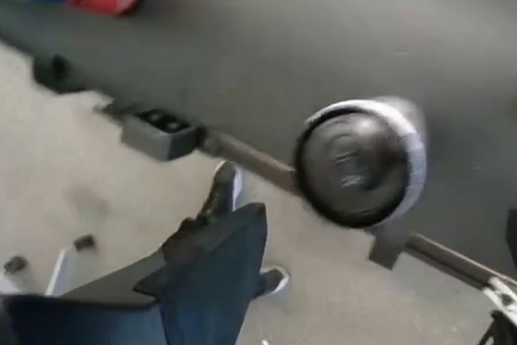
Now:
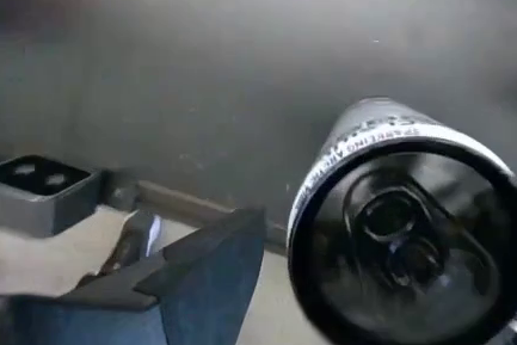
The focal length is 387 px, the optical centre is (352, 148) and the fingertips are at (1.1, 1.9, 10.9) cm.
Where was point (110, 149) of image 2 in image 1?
[206, 112]
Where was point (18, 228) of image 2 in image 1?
[147, 152]
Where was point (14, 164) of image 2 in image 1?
[149, 113]
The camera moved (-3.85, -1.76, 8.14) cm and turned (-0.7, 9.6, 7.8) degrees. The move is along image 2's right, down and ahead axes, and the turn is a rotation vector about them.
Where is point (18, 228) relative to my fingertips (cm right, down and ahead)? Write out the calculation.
In image 1: (147, 152)
Lens distortion: small
Without the rotation = (147, 152) rotated by (0.7, -9.6, -7.8) degrees = (58, 183)
Parallax in y = 183 - 228 = -45 px
Pixels from centre = 183 - 148 = 35 px
Depth = (focal length * move down - pixels from centre * move ahead) / parallax = (387 * (-1.76) - 35 * 8.14) / (-45) = (-681.12 - 284.9) / (-45) = -966.02 / (-45) = 21.5 cm
Right of the camera ~ -18.8 cm
Down from the camera ~ 4.5 cm
From the fingertips = (right, down, depth) - fingertips = (-18.8, 4.5, 21.5) - (1.1, 1.9, 10.9) = (-19.9, 2.6, 10.6) cm
Between the fingers? no
